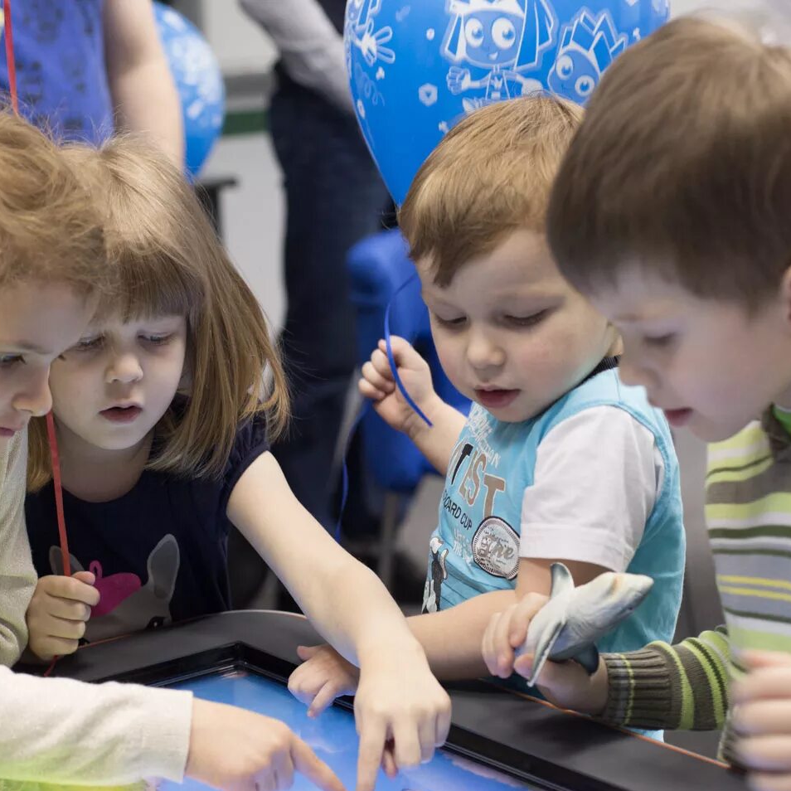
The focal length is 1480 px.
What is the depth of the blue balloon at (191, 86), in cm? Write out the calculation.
Opposite edges: (156, 2), (193, 178)
Actual size ≈ 31.9 cm
Size in the image = √((193 − 156)² + (178 − 2)²) = 180 px
Depth = focal length × actual size ÷ size in the image = 1480 × 31.9 ÷ 180 = 262.3 cm
